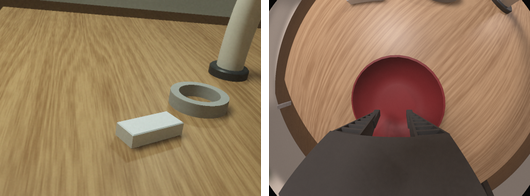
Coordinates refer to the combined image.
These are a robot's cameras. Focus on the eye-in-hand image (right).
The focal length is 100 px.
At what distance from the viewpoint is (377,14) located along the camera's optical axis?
0.473 feet

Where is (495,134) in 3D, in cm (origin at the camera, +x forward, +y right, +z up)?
(15.1, 24.6, -9.4)

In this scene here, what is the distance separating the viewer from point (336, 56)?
0.18 m

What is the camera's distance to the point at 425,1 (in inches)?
4.83

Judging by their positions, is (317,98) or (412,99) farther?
(317,98)

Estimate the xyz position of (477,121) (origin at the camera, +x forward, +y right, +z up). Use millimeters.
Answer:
(156, 164, -50)

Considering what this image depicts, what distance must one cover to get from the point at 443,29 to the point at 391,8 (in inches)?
4.30

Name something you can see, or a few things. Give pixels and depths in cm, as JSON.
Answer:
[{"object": "bowl", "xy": [397, 94], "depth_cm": 16.8}]

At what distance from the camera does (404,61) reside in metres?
0.13

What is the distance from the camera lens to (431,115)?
5.98 inches

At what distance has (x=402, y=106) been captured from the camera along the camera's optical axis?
6.75 inches

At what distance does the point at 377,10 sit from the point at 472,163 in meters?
0.45

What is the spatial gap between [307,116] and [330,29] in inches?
12.29

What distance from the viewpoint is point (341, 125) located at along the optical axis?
0.704ft

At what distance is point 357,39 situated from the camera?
0.16m

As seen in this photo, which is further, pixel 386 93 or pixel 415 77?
pixel 386 93

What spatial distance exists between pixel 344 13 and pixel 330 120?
29.0cm
